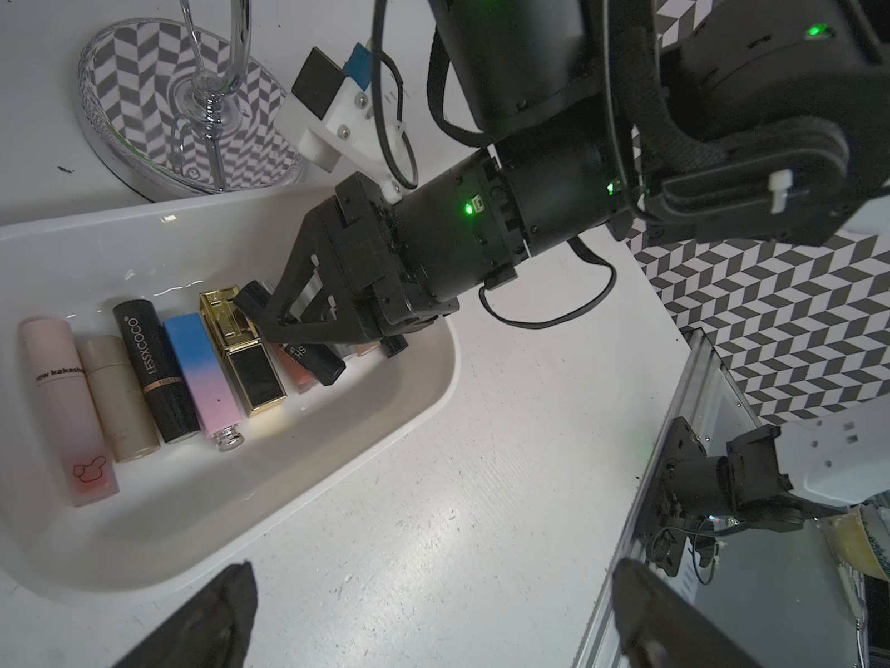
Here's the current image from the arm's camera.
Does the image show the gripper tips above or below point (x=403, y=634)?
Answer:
Above.
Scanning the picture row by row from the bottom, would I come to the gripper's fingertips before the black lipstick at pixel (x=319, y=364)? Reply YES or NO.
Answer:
YES.
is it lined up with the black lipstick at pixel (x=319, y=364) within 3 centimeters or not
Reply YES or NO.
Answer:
NO.
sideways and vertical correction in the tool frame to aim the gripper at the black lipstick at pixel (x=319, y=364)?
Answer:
6.4 centimeters left / 2.9 centimeters down.
